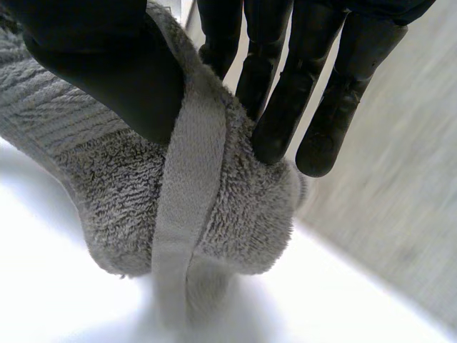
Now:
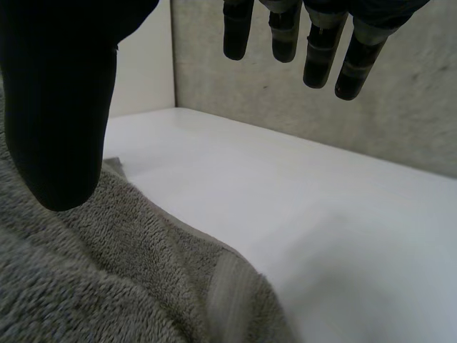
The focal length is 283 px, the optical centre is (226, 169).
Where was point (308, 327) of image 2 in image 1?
out of view
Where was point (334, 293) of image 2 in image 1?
out of view
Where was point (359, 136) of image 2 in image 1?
[309, 216]
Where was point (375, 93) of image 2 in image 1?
[332, 183]
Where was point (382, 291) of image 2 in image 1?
out of view
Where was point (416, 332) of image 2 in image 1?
out of view
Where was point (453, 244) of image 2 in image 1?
out of view
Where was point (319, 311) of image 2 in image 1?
out of view
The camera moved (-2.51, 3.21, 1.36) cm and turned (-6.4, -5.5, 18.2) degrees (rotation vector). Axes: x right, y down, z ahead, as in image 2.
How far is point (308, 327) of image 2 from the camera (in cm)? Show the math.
Match in image 1: out of view, so can't triangulate
Depth ≈ 20.4 cm
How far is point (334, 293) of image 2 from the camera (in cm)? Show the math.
Match in image 1: out of view, so can't triangulate
Depth ≈ 23.4 cm
